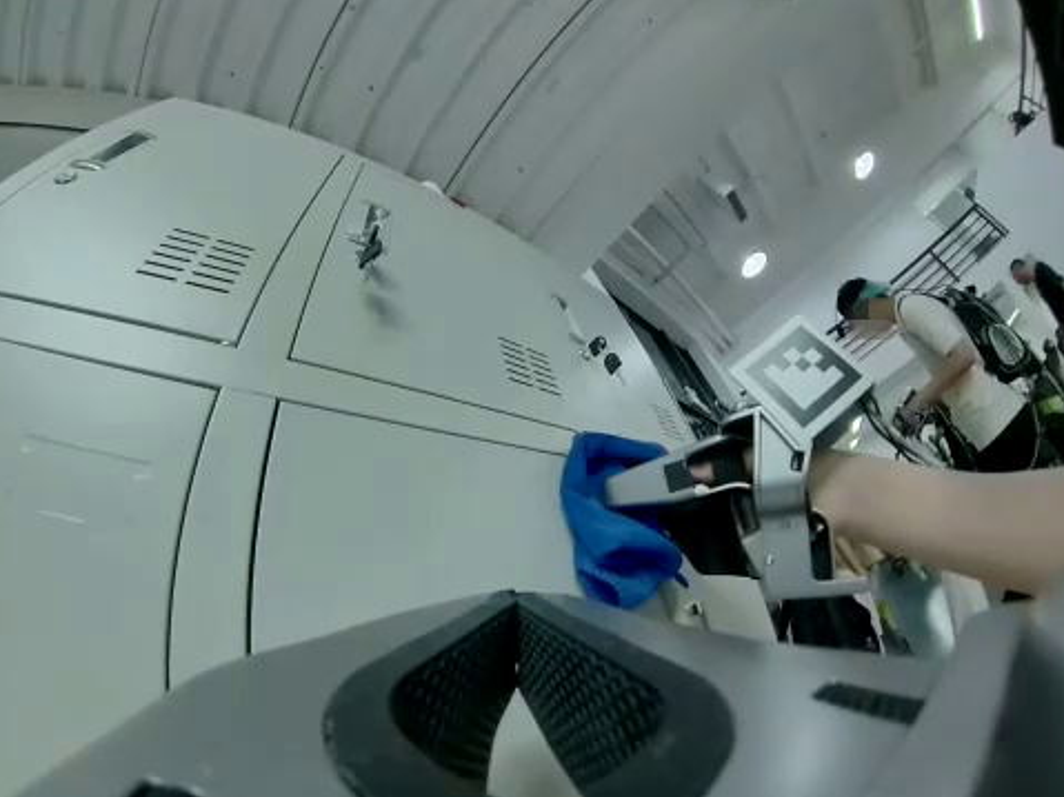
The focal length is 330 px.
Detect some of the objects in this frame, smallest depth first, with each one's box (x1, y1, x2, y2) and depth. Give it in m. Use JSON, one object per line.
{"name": "white metal locker", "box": [251, 402, 580, 653], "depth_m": 0.154}
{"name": "white metal locker", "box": [293, 164, 589, 428], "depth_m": 0.318}
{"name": "white metal locker", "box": [560, 278, 691, 448], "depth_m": 0.461}

